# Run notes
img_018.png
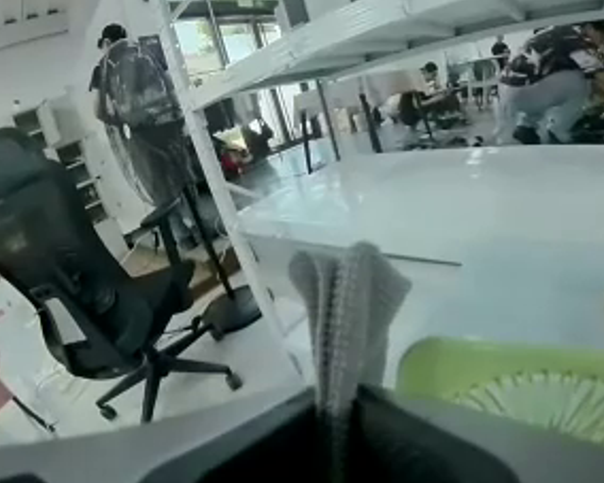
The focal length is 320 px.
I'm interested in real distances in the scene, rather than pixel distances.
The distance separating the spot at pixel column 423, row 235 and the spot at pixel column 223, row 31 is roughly 515.9cm.
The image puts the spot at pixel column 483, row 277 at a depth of 37.2cm.
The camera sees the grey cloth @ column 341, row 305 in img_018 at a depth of 9.8cm.
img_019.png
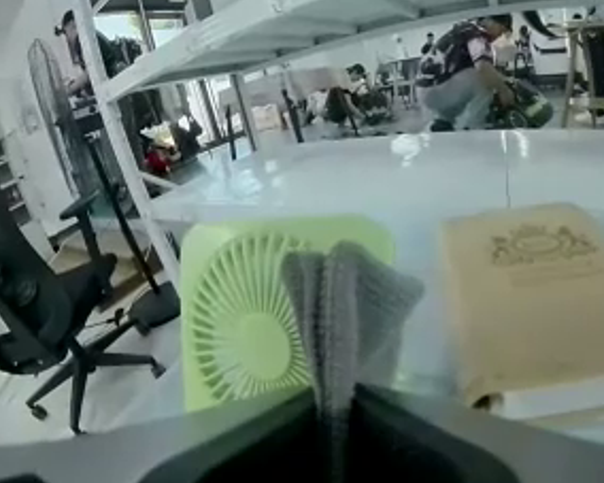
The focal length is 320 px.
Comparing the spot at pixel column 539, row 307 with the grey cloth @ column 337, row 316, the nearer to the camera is the grey cloth @ column 337, row 316.
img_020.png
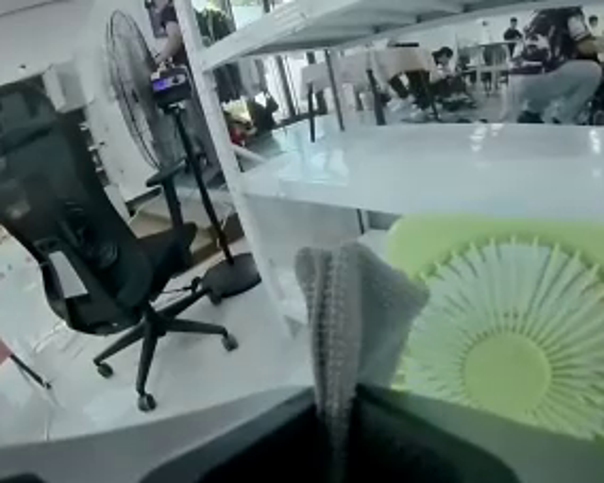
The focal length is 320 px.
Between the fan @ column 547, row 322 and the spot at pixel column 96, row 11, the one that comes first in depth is the fan @ column 547, row 322.
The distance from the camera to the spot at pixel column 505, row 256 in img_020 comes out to 11.9cm.
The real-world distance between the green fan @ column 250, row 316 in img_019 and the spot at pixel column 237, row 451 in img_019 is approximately 10.2cm.
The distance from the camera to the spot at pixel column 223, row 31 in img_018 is 429.8cm.
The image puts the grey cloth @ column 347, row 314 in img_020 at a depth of 9.7cm.
